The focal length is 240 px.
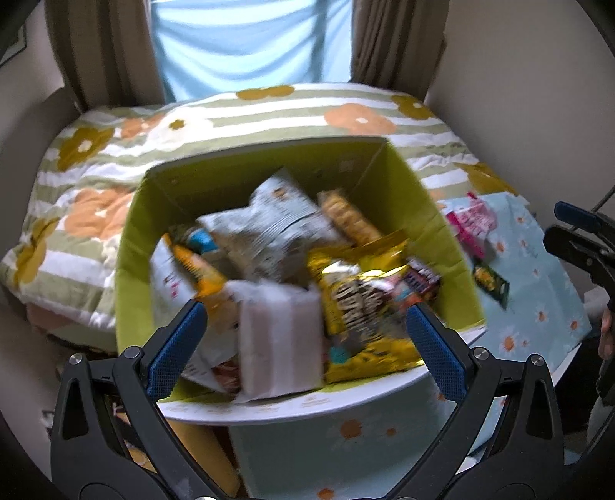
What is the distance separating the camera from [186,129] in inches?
29.61

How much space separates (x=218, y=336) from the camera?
0.157 metres

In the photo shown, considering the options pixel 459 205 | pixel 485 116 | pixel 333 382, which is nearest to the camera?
pixel 333 382

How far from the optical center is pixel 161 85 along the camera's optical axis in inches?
36.35

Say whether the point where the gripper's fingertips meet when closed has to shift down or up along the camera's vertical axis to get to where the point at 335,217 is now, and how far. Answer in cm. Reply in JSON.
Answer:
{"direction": "up", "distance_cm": 5.3}

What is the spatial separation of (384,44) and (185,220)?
1.350 metres

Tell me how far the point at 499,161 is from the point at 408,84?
72.8cm

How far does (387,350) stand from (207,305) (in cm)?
13.7

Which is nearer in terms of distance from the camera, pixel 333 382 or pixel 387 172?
pixel 333 382

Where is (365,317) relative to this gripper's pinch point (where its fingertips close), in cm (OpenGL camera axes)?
(4.2, -2.3, -3.0)

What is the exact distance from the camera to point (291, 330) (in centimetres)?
16.2

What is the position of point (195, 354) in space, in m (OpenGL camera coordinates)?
(-0.086, -0.090, -0.149)

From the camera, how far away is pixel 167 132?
0.735 meters

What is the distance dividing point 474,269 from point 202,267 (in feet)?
1.262

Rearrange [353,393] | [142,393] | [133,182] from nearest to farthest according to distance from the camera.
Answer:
[142,393], [353,393], [133,182]

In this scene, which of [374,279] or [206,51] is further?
[206,51]

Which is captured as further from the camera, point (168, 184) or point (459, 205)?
point (459, 205)

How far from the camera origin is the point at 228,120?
2.636ft

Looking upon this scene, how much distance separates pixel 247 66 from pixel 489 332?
59.61 inches

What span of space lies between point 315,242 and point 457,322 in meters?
0.165

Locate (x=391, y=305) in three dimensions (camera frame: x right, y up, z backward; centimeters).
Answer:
(6.0, -5.0, -15.9)

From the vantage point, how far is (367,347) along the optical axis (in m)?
0.165

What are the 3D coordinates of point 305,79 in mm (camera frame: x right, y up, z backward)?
(-17, 966, -1224)

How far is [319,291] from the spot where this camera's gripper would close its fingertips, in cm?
5.6

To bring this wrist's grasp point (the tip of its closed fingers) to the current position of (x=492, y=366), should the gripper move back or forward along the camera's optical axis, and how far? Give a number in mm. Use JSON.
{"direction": "back", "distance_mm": 79}

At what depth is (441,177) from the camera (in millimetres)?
672

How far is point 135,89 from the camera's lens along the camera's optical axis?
2.775 ft
